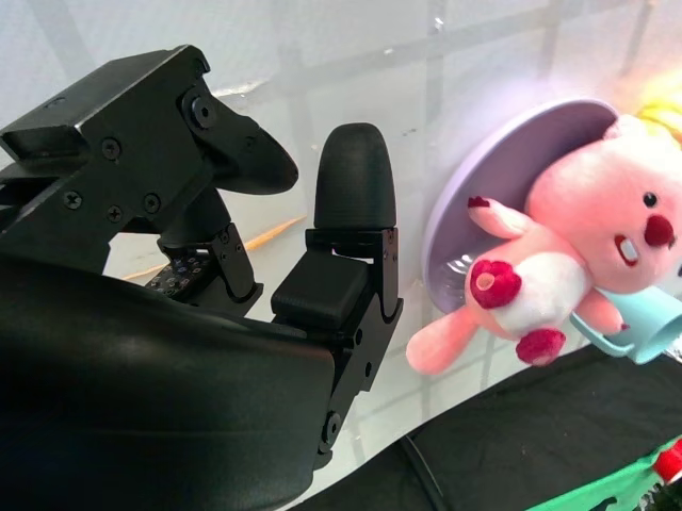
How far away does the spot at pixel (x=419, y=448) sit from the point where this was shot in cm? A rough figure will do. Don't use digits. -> eighty-three centimetres
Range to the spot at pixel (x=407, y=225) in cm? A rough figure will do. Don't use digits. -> thirty-two centimetres
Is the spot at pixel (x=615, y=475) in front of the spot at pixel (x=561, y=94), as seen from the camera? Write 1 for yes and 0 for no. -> 0
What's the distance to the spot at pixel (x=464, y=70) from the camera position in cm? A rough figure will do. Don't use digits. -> twenty-six centimetres
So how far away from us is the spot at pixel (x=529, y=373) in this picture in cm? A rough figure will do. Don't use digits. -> ninety-four centimetres
